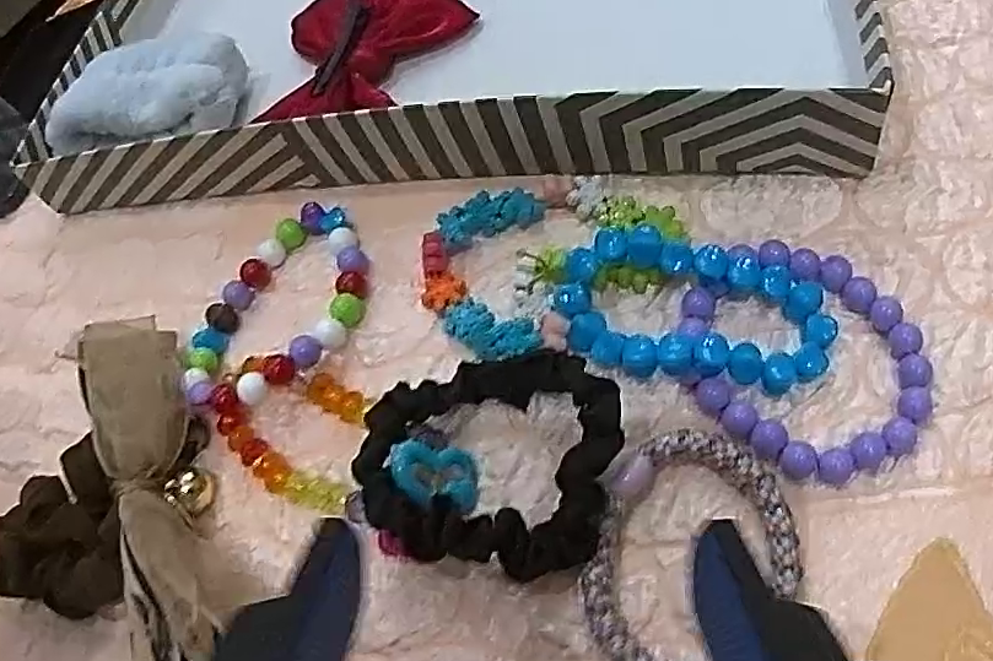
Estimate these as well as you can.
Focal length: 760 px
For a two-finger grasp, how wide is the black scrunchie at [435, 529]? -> 5.8 cm.
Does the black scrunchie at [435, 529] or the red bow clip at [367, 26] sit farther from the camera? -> The red bow clip.
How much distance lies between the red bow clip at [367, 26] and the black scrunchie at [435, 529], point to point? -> 19.1 cm.
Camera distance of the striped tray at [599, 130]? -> 20.3 cm.
